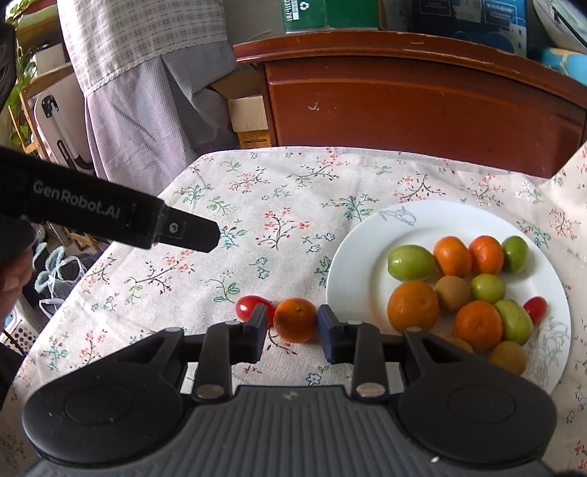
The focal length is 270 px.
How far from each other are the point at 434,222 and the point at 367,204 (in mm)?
73

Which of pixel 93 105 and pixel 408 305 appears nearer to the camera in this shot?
pixel 408 305

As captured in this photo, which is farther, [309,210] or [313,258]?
[309,210]

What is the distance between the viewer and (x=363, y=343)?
0.265 ft

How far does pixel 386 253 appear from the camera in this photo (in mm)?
209

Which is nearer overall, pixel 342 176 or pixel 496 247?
pixel 496 247

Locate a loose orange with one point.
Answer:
[295,319]

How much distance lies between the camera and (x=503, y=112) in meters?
0.214

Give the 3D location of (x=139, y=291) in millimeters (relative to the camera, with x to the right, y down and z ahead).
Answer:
(-141, 42, 226)

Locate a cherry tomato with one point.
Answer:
(248,308)

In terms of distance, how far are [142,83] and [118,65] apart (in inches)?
2.82

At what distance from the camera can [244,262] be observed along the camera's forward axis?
0.775 feet

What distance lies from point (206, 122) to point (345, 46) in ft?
1.144

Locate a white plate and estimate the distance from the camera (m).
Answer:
(352, 278), 0.192 m

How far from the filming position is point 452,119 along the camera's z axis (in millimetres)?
254

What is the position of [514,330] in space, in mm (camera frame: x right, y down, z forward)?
(141, 52, 122)

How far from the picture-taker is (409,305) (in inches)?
5.75

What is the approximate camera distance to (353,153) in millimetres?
332

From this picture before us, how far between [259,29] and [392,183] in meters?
0.648

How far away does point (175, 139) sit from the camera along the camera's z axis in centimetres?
47.6
